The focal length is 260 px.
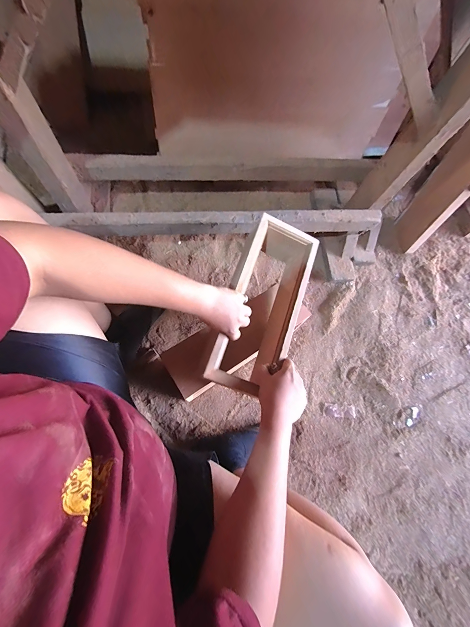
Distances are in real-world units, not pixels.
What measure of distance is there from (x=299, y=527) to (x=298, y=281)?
452 mm

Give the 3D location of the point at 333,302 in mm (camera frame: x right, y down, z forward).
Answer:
(332, -37, 887)

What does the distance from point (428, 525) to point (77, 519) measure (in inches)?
36.98

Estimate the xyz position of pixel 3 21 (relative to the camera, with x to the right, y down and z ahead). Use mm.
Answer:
(-328, -414, 374)

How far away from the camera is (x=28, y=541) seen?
17.3cm

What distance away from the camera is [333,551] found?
35.4 centimetres

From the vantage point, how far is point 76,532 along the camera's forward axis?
19.2 cm

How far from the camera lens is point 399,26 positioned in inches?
14.41

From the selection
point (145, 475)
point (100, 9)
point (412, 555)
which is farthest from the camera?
point (100, 9)

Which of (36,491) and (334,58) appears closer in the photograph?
(36,491)

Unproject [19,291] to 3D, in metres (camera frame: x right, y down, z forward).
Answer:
(-0.230, -0.023, 0.282)

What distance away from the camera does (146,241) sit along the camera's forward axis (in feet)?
2.891

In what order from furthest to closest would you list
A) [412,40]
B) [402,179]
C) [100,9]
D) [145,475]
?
[100,9] → [402,179] → [412,40] → [145,475]

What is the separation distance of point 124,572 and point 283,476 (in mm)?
251

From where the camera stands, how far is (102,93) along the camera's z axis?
2.958 feet

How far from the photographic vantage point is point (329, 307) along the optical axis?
2.895 feet

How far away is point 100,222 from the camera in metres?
0.656

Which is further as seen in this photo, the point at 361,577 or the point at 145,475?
the point at 361,577

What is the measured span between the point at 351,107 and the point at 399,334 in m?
0.723

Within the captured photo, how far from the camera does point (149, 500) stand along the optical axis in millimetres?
277

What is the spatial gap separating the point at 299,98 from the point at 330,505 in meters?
1.153

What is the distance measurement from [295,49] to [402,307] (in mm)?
812
